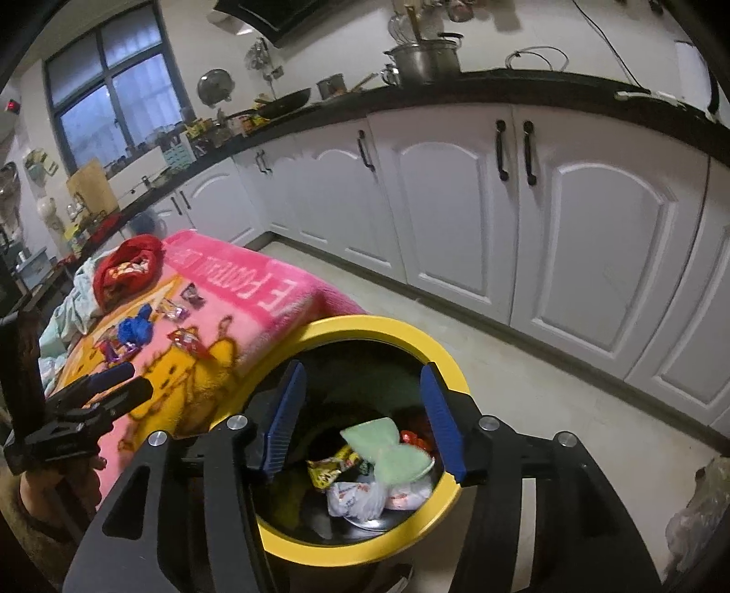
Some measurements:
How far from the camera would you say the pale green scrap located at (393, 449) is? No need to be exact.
About 36 cm

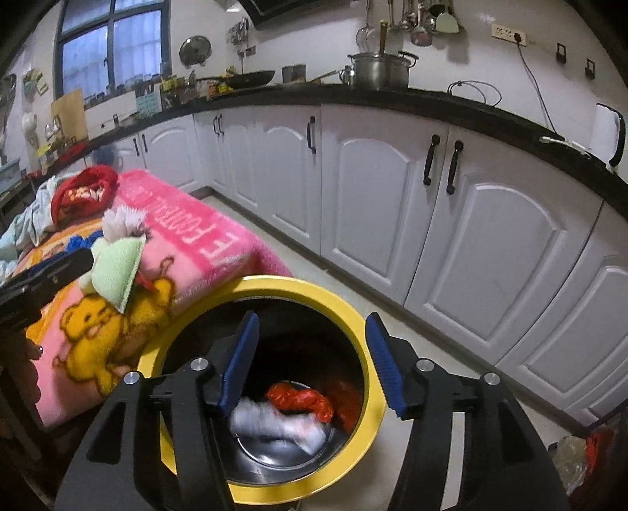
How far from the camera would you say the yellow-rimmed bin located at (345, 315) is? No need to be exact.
About 27 cm

